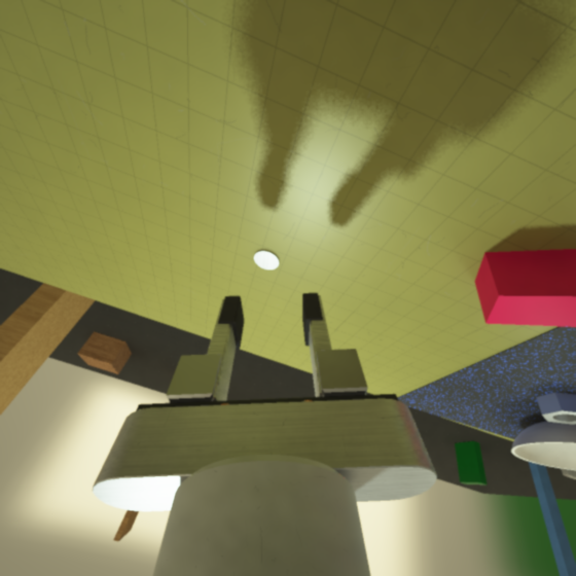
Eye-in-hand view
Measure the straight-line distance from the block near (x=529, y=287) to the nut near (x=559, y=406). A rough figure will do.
About 24 cm
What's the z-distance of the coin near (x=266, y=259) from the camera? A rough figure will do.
About 24 cm
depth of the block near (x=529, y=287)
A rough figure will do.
About 16 cm
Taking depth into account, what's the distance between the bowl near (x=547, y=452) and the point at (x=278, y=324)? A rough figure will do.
About 45 cm
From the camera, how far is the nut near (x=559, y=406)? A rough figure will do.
About 30 cm
